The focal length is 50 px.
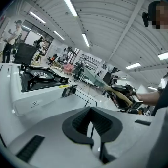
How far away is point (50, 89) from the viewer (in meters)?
0.157

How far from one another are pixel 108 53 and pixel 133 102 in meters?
3.804

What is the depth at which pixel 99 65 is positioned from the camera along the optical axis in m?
4.047

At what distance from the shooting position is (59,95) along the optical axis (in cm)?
21.1

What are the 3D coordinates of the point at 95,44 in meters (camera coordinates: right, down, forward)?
(0.714, -2.678, 2.746)

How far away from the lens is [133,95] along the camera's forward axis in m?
0.173

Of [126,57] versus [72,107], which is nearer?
[72,107]

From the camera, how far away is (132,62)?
1971 millimetres

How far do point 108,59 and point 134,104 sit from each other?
14.515 feet

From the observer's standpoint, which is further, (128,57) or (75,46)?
(75,46)

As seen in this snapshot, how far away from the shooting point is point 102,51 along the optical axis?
3124 mm

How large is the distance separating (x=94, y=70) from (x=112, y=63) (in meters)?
1.670

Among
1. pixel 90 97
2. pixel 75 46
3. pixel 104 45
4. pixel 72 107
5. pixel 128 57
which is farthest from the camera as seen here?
pixel 75 46

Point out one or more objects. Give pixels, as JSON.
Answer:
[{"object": "pan", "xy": [95, 77]}, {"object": "stove", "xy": [39, 77]}]

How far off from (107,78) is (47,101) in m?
5.504

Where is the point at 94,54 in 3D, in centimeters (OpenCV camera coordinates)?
(86.1, -264.1, 392.3)

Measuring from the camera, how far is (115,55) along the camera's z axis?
255.9cm

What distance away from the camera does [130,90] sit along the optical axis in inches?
7.51
